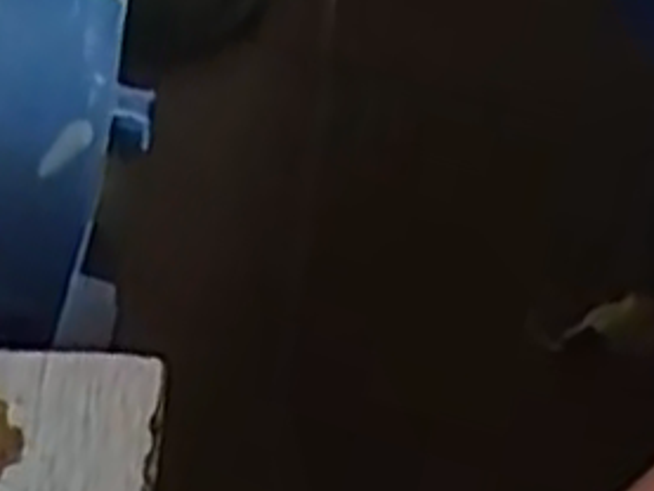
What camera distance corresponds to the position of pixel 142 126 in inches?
26.74

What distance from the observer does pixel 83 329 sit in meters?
0.60

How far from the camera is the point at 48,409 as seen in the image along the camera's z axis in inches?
18.93

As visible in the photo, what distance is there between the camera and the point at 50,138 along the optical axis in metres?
0.83

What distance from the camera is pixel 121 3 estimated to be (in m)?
0.77

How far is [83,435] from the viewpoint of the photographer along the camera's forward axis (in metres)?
0.47
